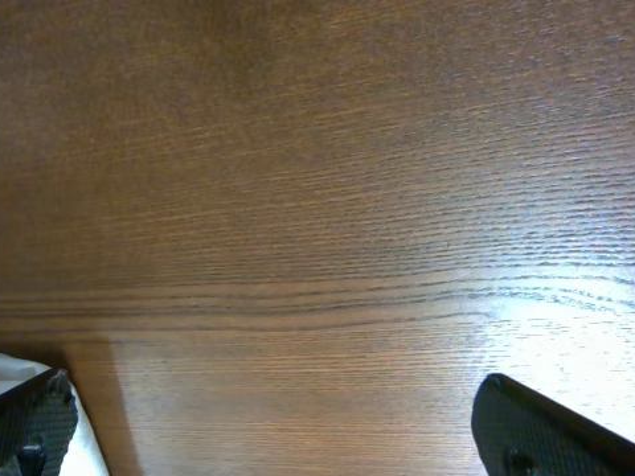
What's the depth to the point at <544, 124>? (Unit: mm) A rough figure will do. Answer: 176 mm.
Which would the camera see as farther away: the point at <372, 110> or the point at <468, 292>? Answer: The point at <468, 292>.
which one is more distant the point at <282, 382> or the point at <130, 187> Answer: The point at <282, 382>.
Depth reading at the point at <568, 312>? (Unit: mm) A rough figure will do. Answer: 207 mm.
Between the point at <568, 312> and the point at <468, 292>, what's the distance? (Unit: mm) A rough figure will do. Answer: 45 mm.
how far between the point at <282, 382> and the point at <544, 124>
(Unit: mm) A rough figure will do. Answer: 178 mm.
